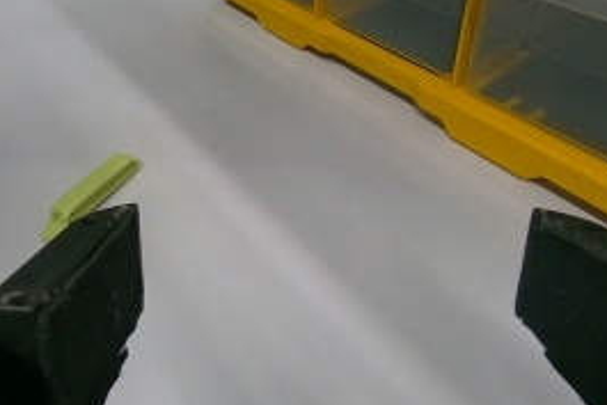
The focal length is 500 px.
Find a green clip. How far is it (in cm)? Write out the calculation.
Location: (76, 202)
Edges: (45, 229), (132, 159)
Size in pixels = √((132 - 45)² + (229 - 159)²) = 112 px
True size ≈ 5.9 cm
Distance = focal length · true size / size in pixels = 500 · 5.9 / 112 = 26.3 cm
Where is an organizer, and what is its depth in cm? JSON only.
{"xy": [582, 69], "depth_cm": 22.2}
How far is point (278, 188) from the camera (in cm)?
27.1
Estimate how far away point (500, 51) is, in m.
0.250
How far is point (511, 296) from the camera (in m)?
0.212
